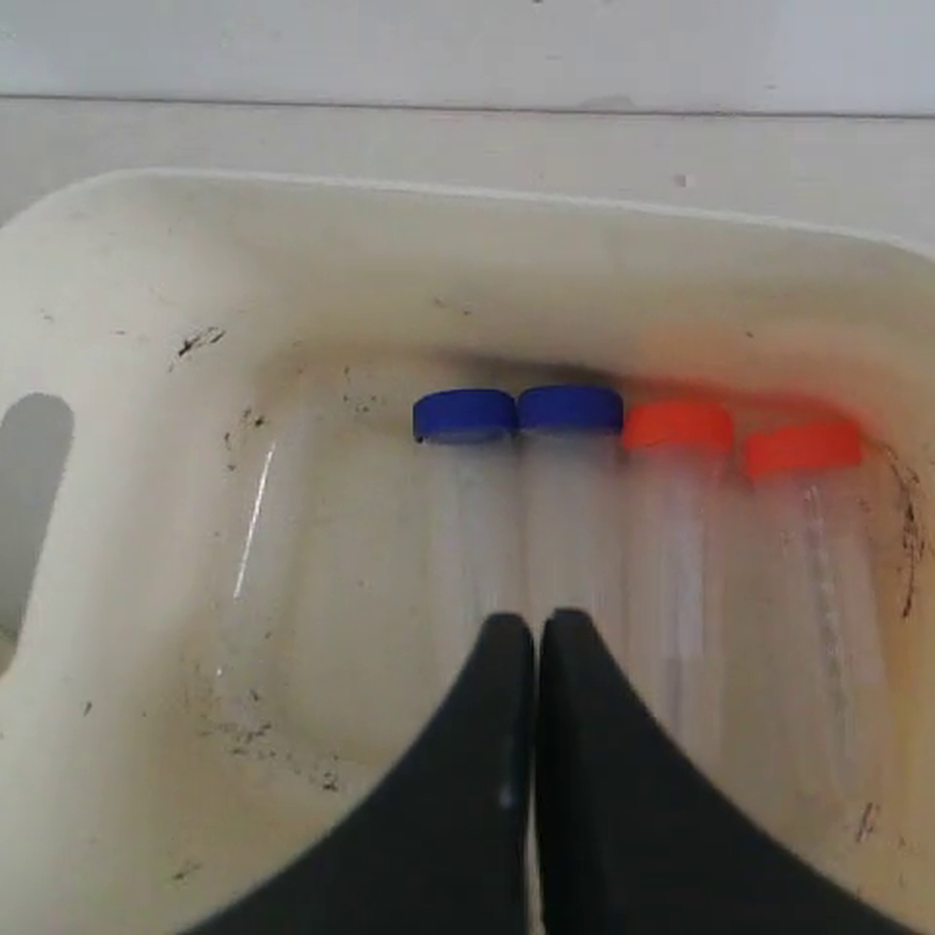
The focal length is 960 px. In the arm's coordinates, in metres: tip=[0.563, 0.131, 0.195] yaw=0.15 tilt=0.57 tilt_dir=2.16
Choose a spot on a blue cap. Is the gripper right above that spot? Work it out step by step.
Blue cap: at (474, 413)
Going straight down, the gripper lands at: (691, 623)
Gap right in the picture ≈ -0.067 m
Gap up in the picture ≈ 0.065 m
Picture right, in the arm's axes = (cos(yaw), sin(yaw)) = (cos(0.15), sin(0.15)) = (0.989, 0.149)
Picture up, in the arm's axes = (-sin(yaw), cos(yaw)) = (-0.149, 0.989)
Move = gap right * picture right + gap up * picture up = -0.067 * (0.989, 0.149) + 0.065 * (-0.149, 0.989) = (-0.076, 0.054) m
Target = tip + move = (0.563, 0.131) + (-0.076, 0.054) = (0.487, 0.185) m
Length of the move = sqrt((-0.076)^2 + 0.054^2) = 0.093 m
Lined up (within 0.02 m)? 0.093 >= 0.02, so no
